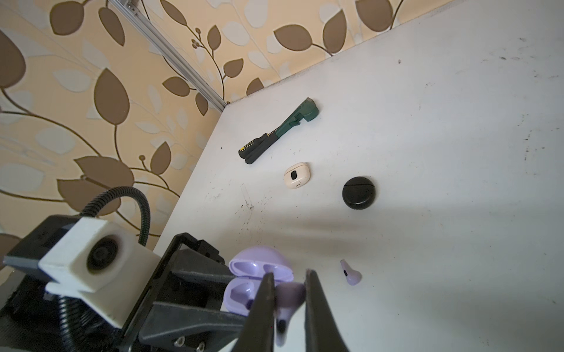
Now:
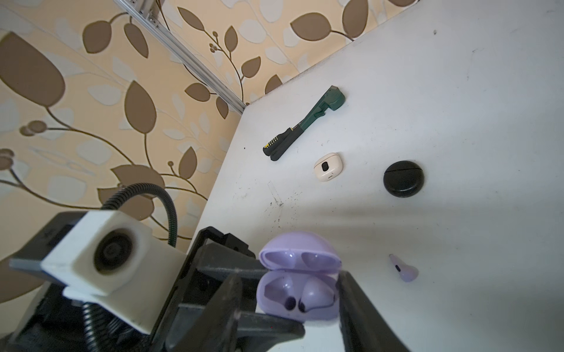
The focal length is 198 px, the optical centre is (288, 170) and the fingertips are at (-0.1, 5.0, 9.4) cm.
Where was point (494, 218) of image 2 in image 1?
[425, 233]
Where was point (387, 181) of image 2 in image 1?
[345, 194]
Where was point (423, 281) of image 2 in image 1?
[365, 285]
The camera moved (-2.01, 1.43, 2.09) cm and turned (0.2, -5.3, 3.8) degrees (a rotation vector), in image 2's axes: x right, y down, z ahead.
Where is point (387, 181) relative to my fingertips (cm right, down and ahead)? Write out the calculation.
Match in image 1: (345, 194)
Lens distortion: small
Corrected for the turn = (345, 194) rotated by (-0.2, 5.3, -3.8) degrees = (367, 191)
Disparity in x = 367 - 387 = -20 px
Pixels from centre = 367 - 288 = 79 px
Depth = (focal length * move right - pixels from centre * move ahead) / disparity = (198 * (-2.01) - 79 * 2.09) / (-20) = (-397.98 - 165.11) / (-20) = -563.09 / (-20) = 28.2 cm
Right of the camera = (x - centre x) * depth / focal length = (387 - 288) * 28.2 / 198 = 14.1 cm
Down from the camera = (y - centre y) * depth / focal length = (181 - 170) * 28.2 / 198 = 1.6 cm
From the fingertips = (right, down, depth) - fingertips = (14.1, 1.6, 28.2) - (-0.1, 5.0, 9.4) = (14.2, -3.4, 18.8) cm
Between the fingers? no
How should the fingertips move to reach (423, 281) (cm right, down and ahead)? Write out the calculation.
Match in image 1: (365, 285)
Lens distortion: small
Corrected for the turn = (365, 285) rotated by (-0.2, 5.3, -3.8) degrees = (395, 285)
Disparity in x = 395 - 423 = -28 px
Pixels from centre = 395 - 288 = 107 px
Depth = (focal length * move right - pixels from centre * move ahead) / disparity = (198 * (-2.01) - 107 * 2.09) / (-28) = (-397.98 - 223.63) / (-28) = -621.61 / (-28) = 22.2 cm
Right of the camera: about 15.1 cm
Down from the camera: about 11.8 cm
From the fingertips = (right, down, depth) - fingertips = (15.1, 11.8, 22.2) - (-0.1, 5.0, 9.4) = (15.2, 6.8, 12.8) cm
Between the fingers? no
